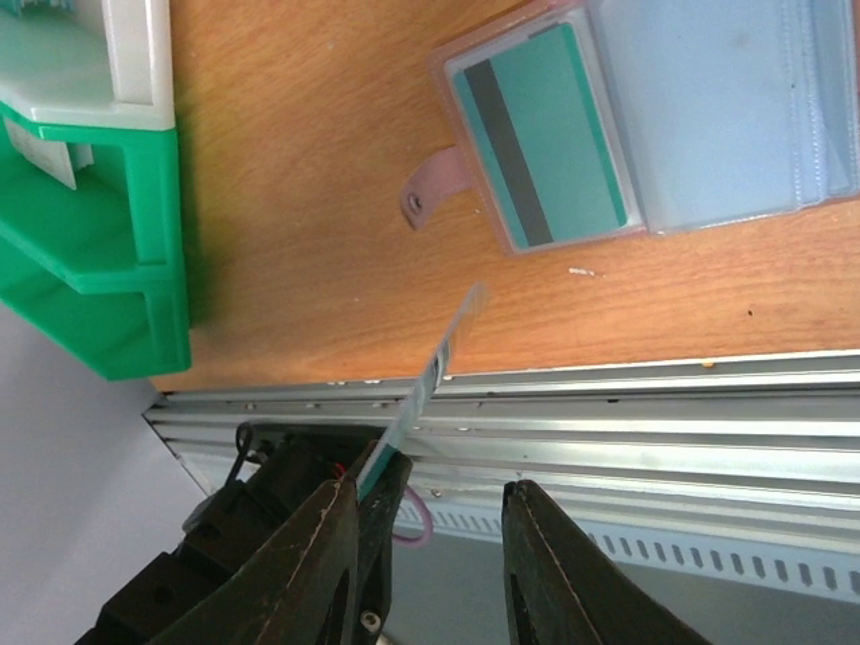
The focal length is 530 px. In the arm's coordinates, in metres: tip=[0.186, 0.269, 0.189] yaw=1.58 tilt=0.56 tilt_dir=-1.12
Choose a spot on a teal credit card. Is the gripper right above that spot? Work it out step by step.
Teal credit card: pixel (527, 100)
Where the gripper would land: (638, 176)
Gap right in the image: about -0.051 m
Gap up in the image: about 0.020 m
Image right, in the arm's axes = (cos(yaw), sin(yaw)) = (cos(1.58), sin(1.58)) = (-0.009, 1.000)
Image up, in the arm's axes = (-sin(yaw), cos(yaw)) = (-1.000, -0.009)
Move = gap right * image right + gap up * image up = -0.051 * (-0.009, 1.000) + 0.020 * (-1.000, -0.009) = (-0.020, -0.051) m
Target = tip + move = (0.186, 0.269) + (-0.020, -0.051) = (0.166, 0.218) m
Distance to move = sqrt((-0.020)^2 + (-0.051)^2) = 0.055 m
Lined up (within 0.02 m)? 0.055 >= 0.02, so no
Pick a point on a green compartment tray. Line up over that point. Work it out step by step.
Green compartment tray: pixel (90, 254)
Where the gripper would land: (638, 176)
Gap right in the image: about -0.331 m
Gap up in the image: about -0.105 m
Image right, in the arm's axes = (cos(yaw), sin(yaw)) = (cos(1.58), sin(1.58)) = (-0.009, 1.000)
Image up, in the arm's axes = (-sin(yaw), cos(yaw)) = (-1.000, -0.009)
Move = gap right * image right + gap up * image up = -0.331 * (-0.009, 1.000) + (-0.105) * (-1.000, -0.009) = (0.108, -0.330) m
Target = tip + move = (0.186, 0.269) + (0.108, -0.330) = (0.294, -0.061) m
Distance to move = sqrt(0.108^2 + (-0.330)^2) = 0.347 m
Lined up before the move (within 0.02 m)? 0.347 >= 0.02, so no
